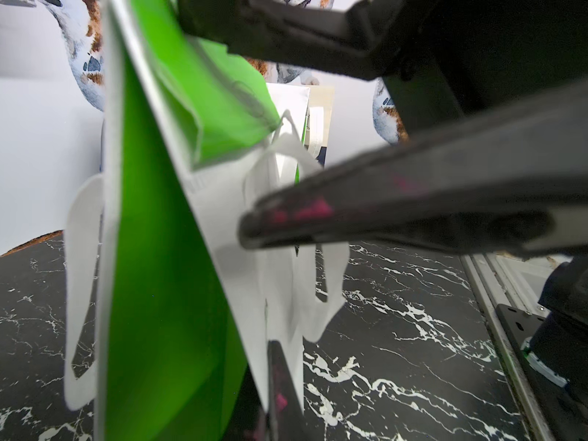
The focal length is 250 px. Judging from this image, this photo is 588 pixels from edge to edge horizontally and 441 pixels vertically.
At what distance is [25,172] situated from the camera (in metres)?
0.36

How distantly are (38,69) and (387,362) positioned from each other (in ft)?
2.14

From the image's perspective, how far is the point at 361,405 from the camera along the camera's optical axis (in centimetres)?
26.4

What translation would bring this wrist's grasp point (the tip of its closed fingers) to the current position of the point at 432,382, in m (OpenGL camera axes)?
(0.166, -0.125, -0.209)

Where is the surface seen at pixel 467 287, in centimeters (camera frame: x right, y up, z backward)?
(30.9, -11.2, -48.3)

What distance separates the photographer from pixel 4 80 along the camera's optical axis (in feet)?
1.04

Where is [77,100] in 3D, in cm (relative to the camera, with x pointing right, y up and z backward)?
(-40.1, 20.8, -41.1)

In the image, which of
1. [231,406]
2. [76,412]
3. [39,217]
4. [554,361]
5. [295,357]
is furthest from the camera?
[39,217]

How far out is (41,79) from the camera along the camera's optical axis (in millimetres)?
356

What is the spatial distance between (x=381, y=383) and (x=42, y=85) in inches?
25.18

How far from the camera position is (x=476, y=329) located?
15.53 inches

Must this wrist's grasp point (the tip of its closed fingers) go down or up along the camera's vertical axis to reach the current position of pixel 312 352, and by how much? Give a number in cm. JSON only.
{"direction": "down", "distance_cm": 10.1}

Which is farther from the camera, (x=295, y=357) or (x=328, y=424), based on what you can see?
(x=328, y=424)

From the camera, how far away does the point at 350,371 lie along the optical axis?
0.29m

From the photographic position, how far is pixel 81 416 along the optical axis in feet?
0.65

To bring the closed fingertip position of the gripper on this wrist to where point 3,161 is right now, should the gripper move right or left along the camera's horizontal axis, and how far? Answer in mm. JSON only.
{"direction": "left", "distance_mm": 443}

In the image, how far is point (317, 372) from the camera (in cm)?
28.4

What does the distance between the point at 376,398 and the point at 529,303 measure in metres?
0.36

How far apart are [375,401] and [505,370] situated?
7.45 inches

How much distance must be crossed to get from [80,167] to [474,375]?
27.60 inches

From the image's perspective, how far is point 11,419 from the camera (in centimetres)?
18.6

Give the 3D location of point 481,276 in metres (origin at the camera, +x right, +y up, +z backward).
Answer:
(0.360, -0.102, -0.523)

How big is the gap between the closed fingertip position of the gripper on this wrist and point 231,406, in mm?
28

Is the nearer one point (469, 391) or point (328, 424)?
point (328, 424)

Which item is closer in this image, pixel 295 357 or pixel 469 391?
pixel 295 357

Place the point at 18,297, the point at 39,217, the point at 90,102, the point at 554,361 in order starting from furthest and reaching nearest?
the point at 90,102 → the point at 39,217 → the point at 554,361 → the point at 18,297

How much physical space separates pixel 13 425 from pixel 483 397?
0.46 m
